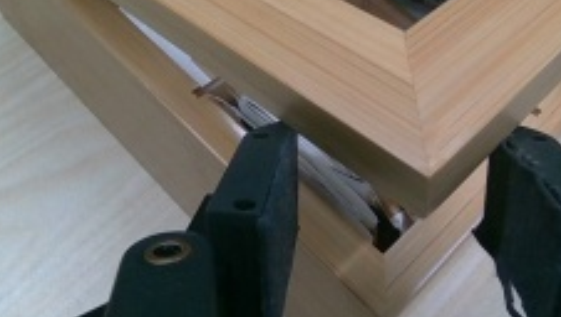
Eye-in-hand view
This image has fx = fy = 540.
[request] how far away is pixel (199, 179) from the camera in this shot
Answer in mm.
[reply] 170
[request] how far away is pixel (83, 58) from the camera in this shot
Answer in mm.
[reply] 193
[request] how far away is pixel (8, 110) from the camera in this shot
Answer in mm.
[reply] 241
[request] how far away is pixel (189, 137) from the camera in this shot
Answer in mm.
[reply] 151
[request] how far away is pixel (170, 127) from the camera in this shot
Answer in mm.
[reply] 160
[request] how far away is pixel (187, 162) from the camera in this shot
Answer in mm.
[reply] 170
